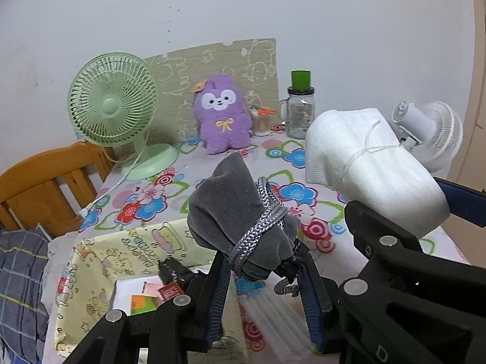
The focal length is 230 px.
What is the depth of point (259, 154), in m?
0.56
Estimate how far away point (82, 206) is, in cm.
68.1
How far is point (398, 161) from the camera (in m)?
0.12
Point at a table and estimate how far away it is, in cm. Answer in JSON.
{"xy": [139, 202], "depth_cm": 45.2}
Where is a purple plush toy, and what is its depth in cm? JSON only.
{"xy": [222, 116], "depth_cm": 55.4}
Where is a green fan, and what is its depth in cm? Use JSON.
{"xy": [113, 105], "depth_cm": 36.7}
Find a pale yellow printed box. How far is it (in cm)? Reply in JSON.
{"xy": [102, 273], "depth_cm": 25.2}
